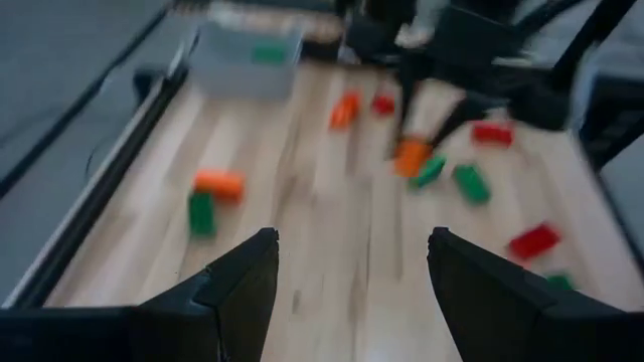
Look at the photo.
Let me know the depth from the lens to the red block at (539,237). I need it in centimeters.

Roughly 42.7 centimeters.

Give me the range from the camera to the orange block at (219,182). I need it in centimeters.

Roughly 43.8 centimeters.

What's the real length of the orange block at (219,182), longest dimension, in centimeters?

Roughly 6.8 centimeters.

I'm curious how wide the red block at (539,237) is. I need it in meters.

Roughly 0.030 meters.

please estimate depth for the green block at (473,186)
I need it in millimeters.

Roughly 485 millimeters.

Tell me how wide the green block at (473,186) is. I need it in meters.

Roughly 0.038 meters.

